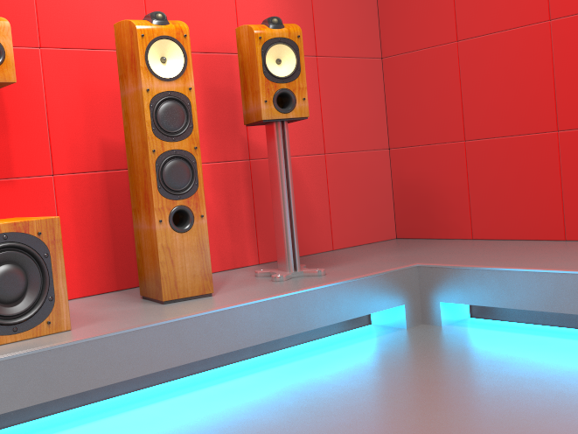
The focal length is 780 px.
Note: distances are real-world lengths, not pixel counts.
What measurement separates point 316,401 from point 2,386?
898mm

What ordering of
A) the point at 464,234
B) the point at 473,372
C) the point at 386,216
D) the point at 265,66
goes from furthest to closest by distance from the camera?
the point at 386,216
the point at 464,234
the point at 265,66
the point at 473,372

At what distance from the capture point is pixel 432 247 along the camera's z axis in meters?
3.82

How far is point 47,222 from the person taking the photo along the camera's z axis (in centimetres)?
235

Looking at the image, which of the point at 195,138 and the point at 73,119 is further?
the point at 73,119

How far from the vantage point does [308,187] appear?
392 centimetres

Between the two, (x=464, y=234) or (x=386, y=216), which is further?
(x=386, y=216)

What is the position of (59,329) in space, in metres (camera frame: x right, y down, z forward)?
(-0.71, 0.35, 2.37)

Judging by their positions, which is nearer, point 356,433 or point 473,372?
point 356,433

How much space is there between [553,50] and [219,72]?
1.52m

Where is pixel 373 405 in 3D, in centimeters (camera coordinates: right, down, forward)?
(24, 54, 223)

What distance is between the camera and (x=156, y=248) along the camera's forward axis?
2745mm

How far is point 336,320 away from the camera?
2.93 metres

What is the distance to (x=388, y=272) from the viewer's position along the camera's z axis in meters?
3.12

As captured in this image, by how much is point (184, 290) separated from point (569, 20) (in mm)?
2095

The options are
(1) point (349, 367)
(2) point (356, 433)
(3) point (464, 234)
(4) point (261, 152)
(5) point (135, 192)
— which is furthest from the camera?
(3) point (464, 234)

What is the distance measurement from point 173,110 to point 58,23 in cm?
69

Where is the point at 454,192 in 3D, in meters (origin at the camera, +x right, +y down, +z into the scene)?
(0.85, -0.13, 4.04)

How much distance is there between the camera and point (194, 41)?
347 centimetres

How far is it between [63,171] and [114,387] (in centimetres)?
96

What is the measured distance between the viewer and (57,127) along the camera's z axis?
302 cm

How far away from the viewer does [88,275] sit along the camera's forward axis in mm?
3108

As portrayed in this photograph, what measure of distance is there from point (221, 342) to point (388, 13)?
2.38m
